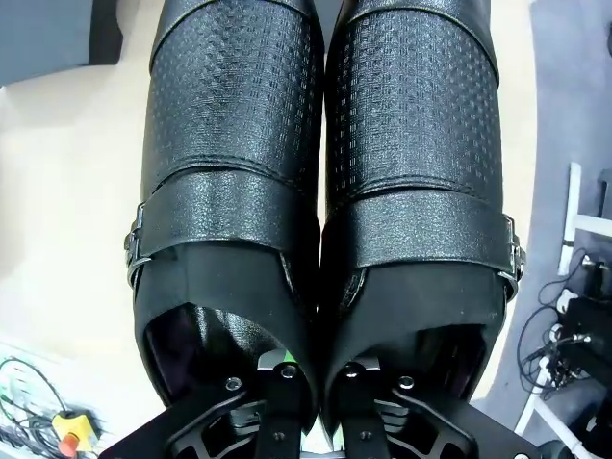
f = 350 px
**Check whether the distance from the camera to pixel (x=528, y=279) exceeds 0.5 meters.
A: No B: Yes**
B

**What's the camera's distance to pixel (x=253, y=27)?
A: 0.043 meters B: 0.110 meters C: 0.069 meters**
B

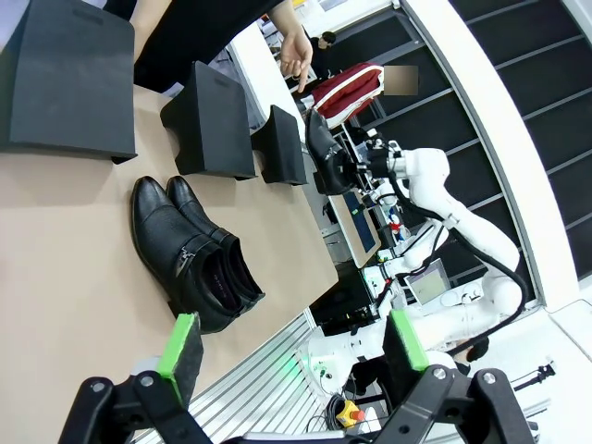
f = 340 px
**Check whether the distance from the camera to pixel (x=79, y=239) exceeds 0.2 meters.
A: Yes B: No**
A

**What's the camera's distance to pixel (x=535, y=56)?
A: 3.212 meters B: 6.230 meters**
A

